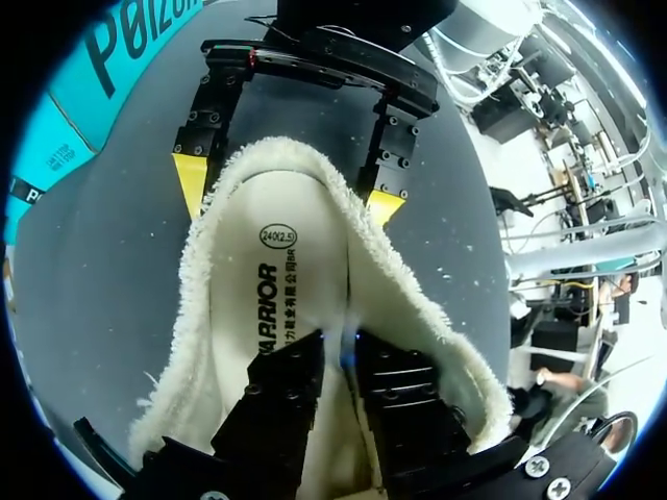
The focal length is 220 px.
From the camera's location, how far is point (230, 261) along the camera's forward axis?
0.308 ft

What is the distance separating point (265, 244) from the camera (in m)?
0.100

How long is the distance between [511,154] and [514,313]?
206.7 cm

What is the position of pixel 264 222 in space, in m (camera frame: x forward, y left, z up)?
(0.101, 0.036, 0.016)

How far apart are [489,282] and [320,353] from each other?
0.600ft

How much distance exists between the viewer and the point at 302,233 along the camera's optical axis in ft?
0.342

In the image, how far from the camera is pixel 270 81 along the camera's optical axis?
137mm

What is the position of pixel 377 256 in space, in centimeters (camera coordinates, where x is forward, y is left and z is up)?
(8.9, -1.5, 0.0)

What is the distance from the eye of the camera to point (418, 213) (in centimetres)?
16.1

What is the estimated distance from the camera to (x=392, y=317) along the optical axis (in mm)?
87

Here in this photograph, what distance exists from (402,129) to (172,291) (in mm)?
158

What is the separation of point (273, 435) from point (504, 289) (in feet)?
0.818

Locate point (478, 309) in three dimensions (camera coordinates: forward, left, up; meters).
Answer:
(0.172, -0.129, -0.050)

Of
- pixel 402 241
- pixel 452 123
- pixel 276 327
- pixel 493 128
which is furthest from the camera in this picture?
pixel 493 128

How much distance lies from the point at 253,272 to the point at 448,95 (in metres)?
0.333

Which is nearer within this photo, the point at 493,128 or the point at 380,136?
the point at 380,136

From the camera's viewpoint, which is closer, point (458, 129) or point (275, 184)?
point (275, 184)

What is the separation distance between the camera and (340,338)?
0.341 ft

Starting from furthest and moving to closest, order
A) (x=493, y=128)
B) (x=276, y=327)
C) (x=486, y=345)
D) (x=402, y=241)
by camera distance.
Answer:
(x=493, y=128) → (x=486, y=345) → (x=402, y=241) → (x=276, y=327)

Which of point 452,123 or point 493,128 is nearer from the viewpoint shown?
point 452,123

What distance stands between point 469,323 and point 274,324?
0.534 feet

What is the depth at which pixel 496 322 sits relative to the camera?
18.1 cm

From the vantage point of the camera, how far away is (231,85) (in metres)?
0.073
